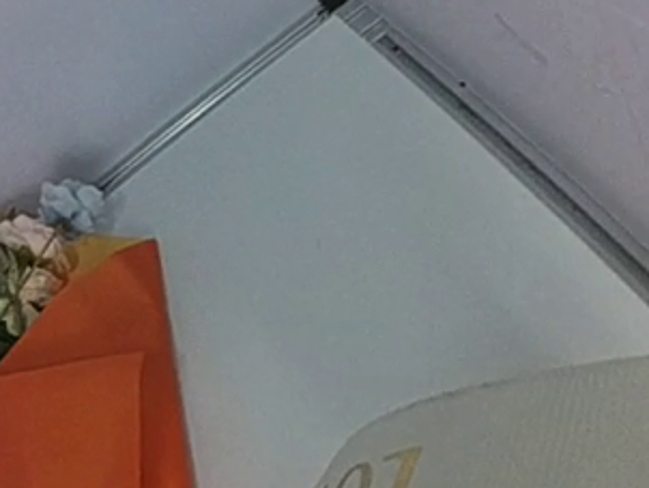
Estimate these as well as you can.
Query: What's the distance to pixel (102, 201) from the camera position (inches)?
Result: It's 25.0 inches away.
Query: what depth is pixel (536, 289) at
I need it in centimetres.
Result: 46.0 centimetres or so.
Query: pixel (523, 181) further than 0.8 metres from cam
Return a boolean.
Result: false
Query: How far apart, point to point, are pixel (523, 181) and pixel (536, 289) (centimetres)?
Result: Close to 8.2 centimetres.
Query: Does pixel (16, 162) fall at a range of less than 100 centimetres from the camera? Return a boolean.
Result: true
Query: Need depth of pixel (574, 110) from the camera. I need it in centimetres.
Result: Roughly 42.1 centimetres from the viewpoint.
